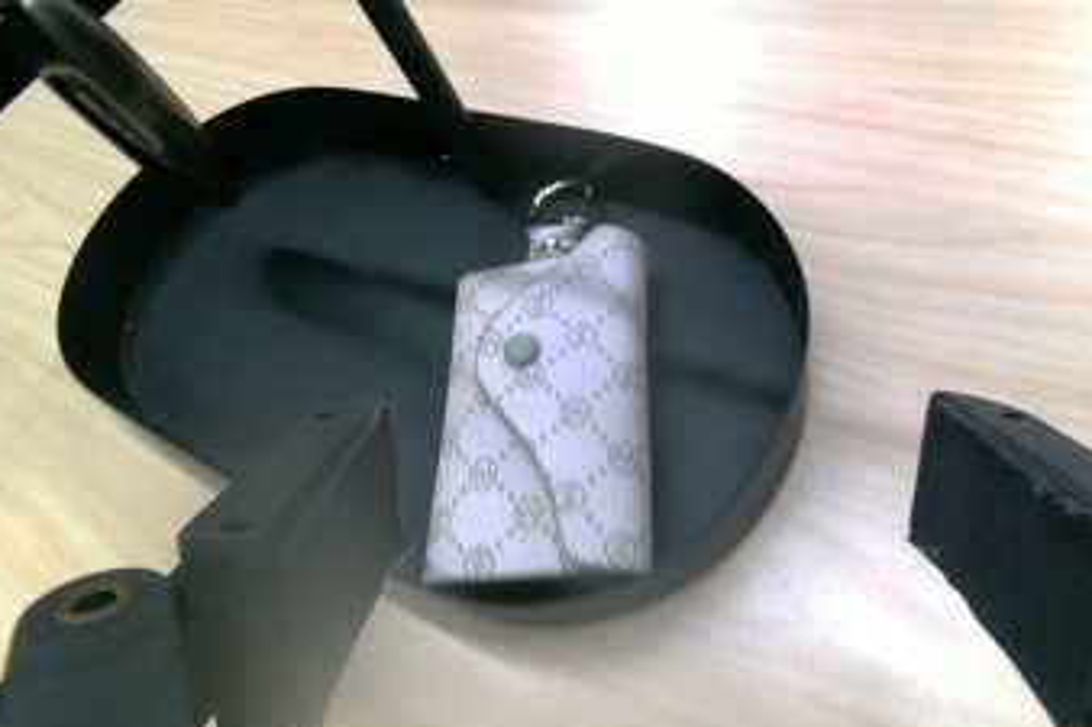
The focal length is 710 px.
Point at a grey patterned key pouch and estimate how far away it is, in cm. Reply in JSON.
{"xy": [544, 460], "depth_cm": 18.2}
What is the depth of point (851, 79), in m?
0.258
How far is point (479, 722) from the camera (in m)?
0.184
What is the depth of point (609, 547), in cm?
16.9
